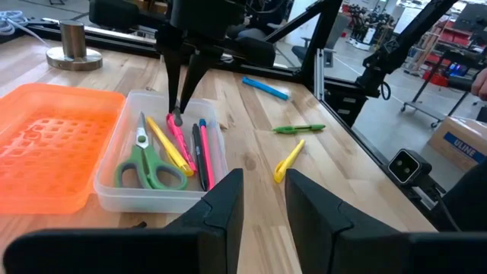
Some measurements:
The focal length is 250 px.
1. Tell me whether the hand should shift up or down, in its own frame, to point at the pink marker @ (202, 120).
Down
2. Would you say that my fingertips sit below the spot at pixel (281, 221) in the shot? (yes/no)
No
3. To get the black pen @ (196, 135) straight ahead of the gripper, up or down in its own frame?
Down
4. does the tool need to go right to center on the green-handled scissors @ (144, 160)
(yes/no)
No
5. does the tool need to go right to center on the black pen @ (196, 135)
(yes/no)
No
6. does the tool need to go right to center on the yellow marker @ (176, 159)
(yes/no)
No
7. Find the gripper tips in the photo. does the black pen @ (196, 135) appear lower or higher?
Higher
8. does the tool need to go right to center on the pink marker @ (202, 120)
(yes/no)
No
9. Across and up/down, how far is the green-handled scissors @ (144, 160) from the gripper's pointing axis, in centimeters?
Left: 13.2 cm / down: 7.1 cm
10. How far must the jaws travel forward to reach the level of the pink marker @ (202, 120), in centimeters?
30.1 cm
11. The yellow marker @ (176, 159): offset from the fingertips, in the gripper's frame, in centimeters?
Left: 9.7 cm / down: 7.5 cm / forward: 18.7 cm
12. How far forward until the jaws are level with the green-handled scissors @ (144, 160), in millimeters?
173 mm
